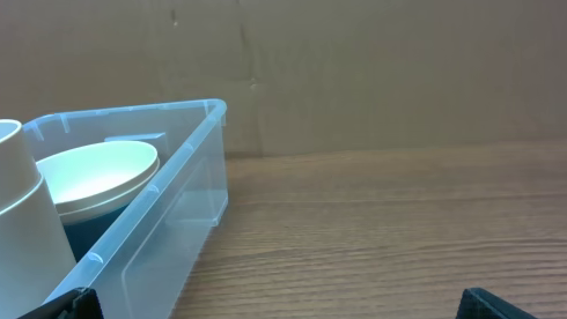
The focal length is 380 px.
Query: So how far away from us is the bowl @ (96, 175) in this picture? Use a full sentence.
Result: From the lens, the bowl @ (96, 175) is about 45.9 centimeters away.
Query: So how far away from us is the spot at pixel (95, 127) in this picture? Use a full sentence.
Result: From the lens, the spot at pixel (95, 127) is about 51.9 centimeters away.
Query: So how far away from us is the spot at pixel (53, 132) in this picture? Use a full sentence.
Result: From the lens, the spot at pixel (53, 132) is about 51.9 centimeters away.
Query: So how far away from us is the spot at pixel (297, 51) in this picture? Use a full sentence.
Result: From the lens, the spot at pixel (297, 51) is about 57.3 centimeters away.
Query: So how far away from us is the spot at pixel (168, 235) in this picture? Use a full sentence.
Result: From the lens, the spot at pixel (168, 235) is about 31.0 centimeters away.
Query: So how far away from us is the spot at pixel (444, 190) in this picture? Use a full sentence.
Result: From the lens, the spot at pixel (444, 190) is about 48.4 centimeters away.
